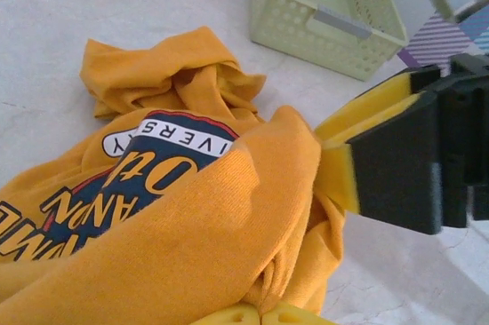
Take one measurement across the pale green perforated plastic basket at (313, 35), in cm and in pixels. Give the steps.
Real span ≈ 21.7 cm
Opposite edges: (249, 27), (403, 27)
Span in pixels = 403 - 249 = 154 px
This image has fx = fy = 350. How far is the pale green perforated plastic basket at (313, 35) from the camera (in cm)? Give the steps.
Distance = focal length * real span / span in pixels = 350 * 21.7 / 154 = 49.3 cm
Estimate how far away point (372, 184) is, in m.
0.148
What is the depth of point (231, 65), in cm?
30.0
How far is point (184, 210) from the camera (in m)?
0.084
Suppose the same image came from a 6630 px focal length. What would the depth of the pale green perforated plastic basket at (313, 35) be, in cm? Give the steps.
Distance = focal length * real span / span in pixels = 6630 * 21.7 / 154 = 934.2 cm
